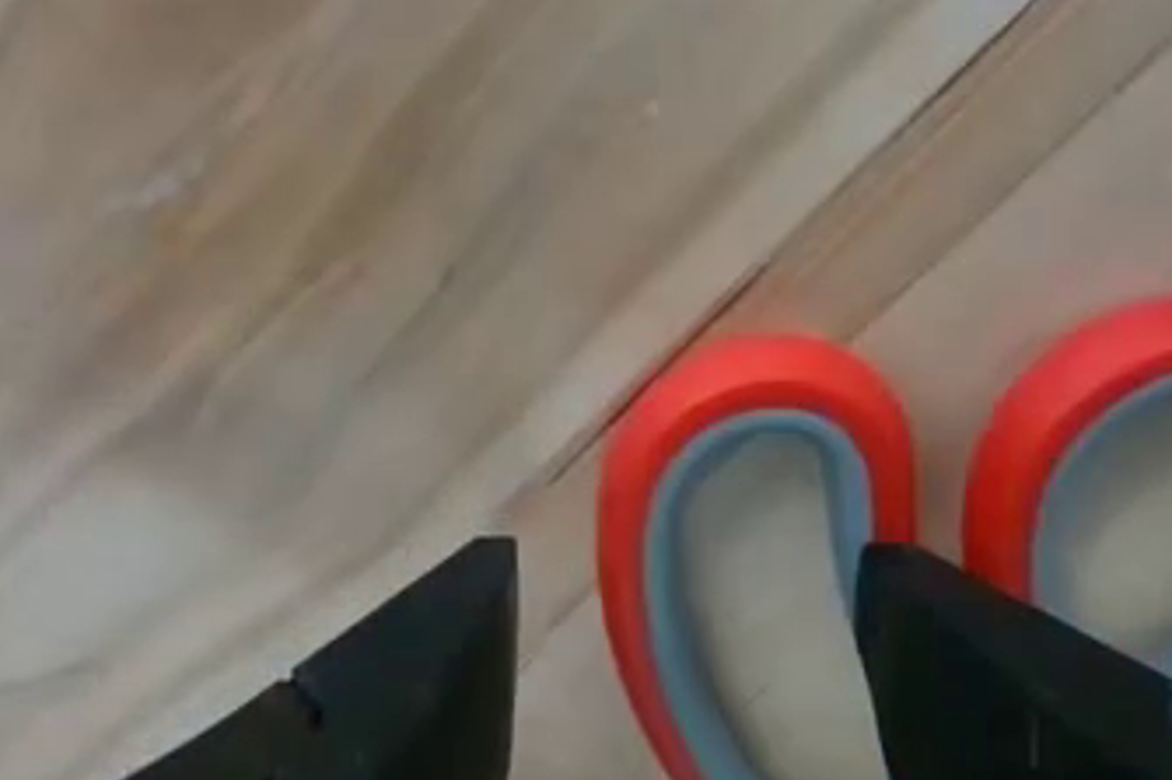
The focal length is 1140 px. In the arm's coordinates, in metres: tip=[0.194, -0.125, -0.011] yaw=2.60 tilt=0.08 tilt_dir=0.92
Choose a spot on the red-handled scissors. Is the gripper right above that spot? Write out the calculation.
Red-handled scissors: at (988, 547)
Where the gripper would land: (710, 567)
Error right in the image ~ 0.026 m
Error up in the image ~ 0.006 m
Image right, in the arm's axes = (cos(yaw), sin(yaw)) = (cos(2.60), sin(2.60)) = (-0.857, 0.516)
Image up, in the arm's axes = (-sin(yaw), cos(yaw)) = (-0.516, -0.857)
Move = error right * image right + error up * image up = 0.026 * (-0.857, 0.516) + 0.006 * (-0.516, -0.857) = (-0.025, 0.008) m
New position = tip + move = (0.194, -0.125) + (-0.025, 0.008) = (0.169, -0.117) m
Distance to move = sqrt((-0.025)**2 + 0.008**2) = 0.026 m
Lined up (within 0.02 m)? 0.026 >= 0.02, so no
